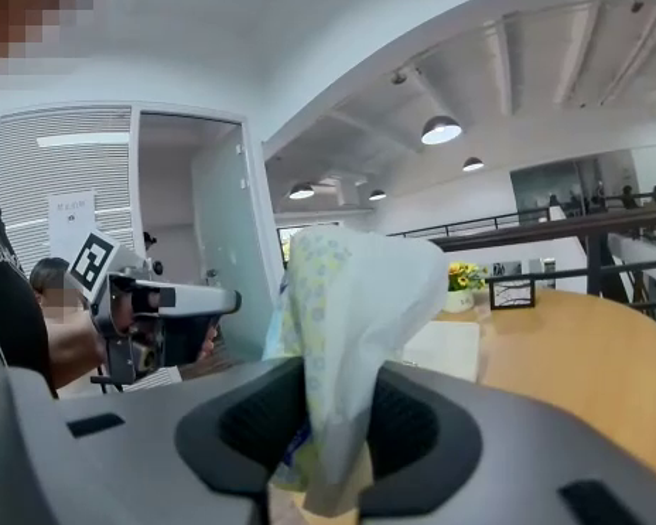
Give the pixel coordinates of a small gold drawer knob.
No small gold drawer knob in view.

